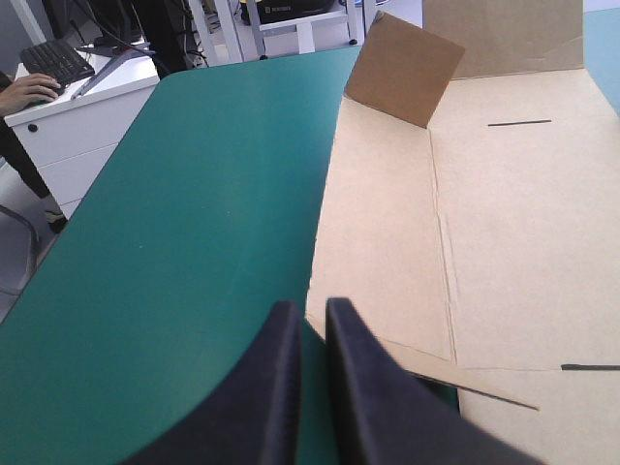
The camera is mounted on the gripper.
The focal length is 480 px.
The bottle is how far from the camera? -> no bottle in view
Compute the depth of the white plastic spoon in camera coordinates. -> no white plastic spoon in view
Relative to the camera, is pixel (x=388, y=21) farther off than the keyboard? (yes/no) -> no
